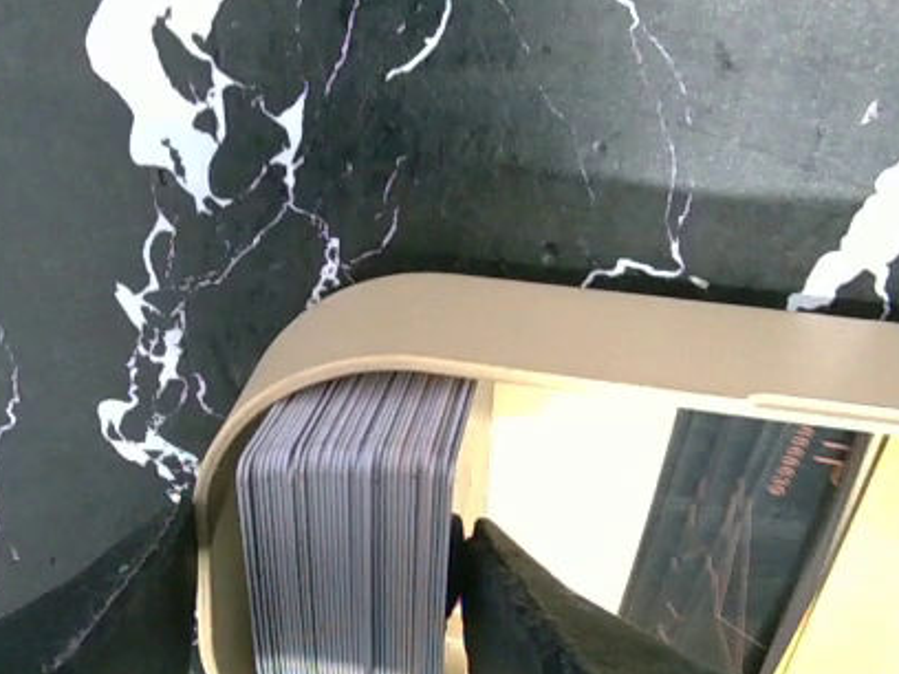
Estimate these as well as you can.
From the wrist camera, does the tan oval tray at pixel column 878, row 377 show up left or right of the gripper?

right

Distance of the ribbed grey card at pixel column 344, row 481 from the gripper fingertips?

0.029 meters

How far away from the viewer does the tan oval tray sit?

0.123 meters

